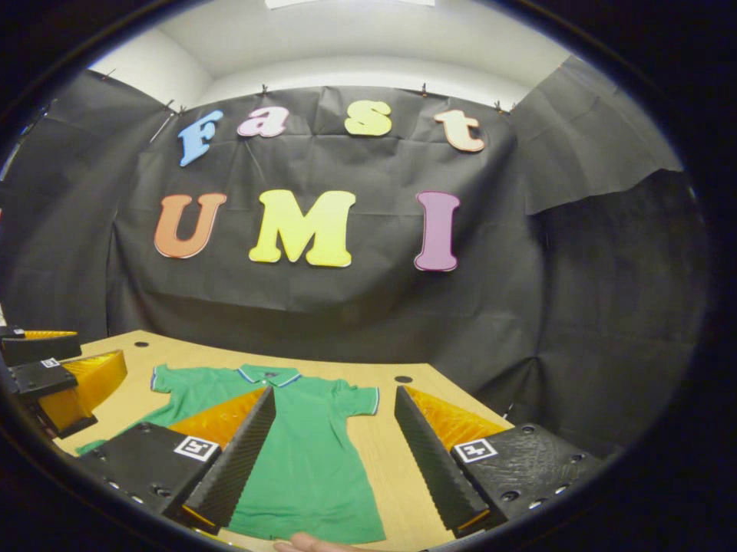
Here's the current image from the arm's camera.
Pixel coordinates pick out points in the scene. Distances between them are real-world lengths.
The estimated distance from point (460,134) to point (500,284) is 73.0cm.
Going straight from point (479,357) to point (152,170) covers 167.1cm.
The range from the camera to point (467,230) is 81.1cm.
